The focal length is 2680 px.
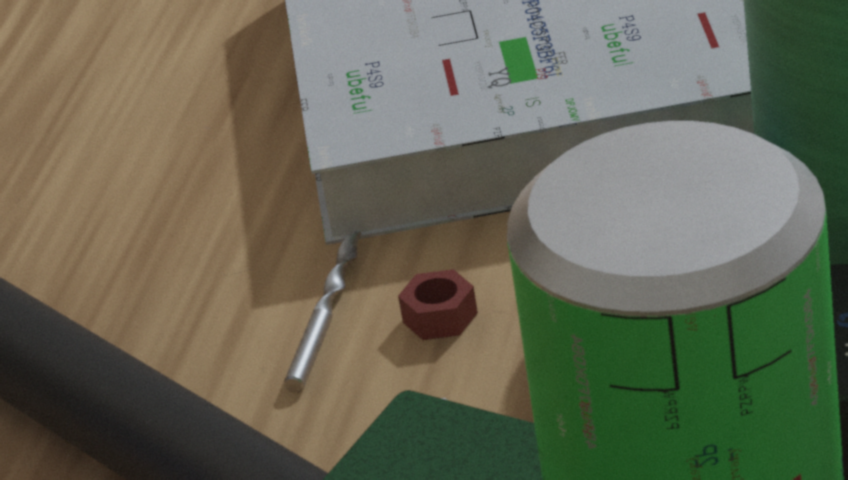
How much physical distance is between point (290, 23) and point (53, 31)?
9.6cm

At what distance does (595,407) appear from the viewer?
0.442 meters

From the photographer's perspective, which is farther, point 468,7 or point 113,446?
point 468,7

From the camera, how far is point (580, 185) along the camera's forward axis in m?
0.450

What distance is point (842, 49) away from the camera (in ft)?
1.878

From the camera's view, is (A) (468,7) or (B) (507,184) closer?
(B) (507,184)

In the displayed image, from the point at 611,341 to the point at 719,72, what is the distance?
260 mm

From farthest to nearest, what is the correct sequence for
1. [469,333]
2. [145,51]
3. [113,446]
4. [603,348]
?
[145,51], [469,333], [113,446], [603,348]

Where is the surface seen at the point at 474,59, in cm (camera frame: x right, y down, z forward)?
(1.3, -4.7, 70.2)

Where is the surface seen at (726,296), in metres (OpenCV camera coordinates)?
(0.048, 0.009, 0.425)

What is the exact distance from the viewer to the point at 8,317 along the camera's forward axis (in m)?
0.632

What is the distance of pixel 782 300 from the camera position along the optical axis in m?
0.431

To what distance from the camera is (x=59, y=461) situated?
62.6 cm

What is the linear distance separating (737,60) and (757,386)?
25.8cm

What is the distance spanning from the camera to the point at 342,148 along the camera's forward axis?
2.219 feet

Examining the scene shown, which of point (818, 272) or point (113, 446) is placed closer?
point (818, 272)

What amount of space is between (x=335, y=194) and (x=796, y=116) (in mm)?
135

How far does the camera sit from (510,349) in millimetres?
637

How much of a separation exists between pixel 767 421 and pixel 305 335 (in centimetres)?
21.9

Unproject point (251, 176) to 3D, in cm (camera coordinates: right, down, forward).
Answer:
(-4.6, -1.7, 71.4)

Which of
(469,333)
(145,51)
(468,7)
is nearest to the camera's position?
(469,333)

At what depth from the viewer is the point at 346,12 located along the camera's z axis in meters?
0.732

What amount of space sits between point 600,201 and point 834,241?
0.563 ft
